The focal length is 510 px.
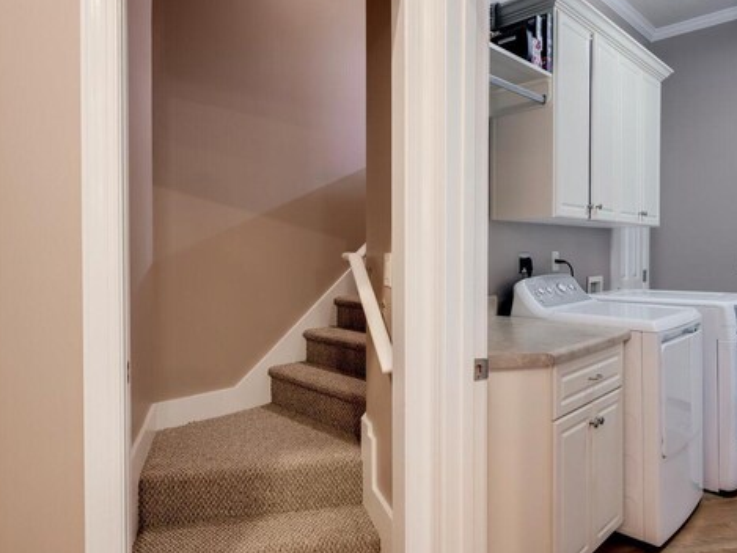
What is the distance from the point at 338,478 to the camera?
2.01m

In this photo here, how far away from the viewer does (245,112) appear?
256 cm

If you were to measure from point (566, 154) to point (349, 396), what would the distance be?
1.51 metres

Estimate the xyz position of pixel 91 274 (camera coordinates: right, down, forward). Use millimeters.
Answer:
(-631, -6, 1119)

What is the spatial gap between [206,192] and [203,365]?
843 mm

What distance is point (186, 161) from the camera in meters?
2.35

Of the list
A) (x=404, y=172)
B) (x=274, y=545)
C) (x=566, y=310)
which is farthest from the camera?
(x=566, y=310)

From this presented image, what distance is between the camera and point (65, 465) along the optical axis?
1140 millimetres

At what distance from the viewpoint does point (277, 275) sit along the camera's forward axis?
8.91 feet

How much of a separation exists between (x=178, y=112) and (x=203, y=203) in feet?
1.44

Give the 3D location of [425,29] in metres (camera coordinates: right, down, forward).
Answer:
(0.14, -0.64, 1.29)

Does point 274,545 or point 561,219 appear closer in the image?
point 274,545

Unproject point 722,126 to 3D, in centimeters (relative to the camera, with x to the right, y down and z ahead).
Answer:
(268, -115, 397)

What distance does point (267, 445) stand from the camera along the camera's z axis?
212 centimetres

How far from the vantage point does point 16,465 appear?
1.12 metres

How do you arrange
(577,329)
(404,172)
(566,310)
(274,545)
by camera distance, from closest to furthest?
(404,172) < (274,545) < (577,329) < (566,310)

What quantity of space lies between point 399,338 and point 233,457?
3.22ft

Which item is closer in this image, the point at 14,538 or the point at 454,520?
the point at 14,538

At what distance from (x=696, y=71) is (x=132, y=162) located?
429 cm

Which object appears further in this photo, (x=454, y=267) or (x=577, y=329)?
(x=577, y=329)

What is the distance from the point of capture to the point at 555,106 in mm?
2343

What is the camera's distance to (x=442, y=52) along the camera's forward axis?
4.20 feet

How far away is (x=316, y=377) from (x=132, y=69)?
154cm
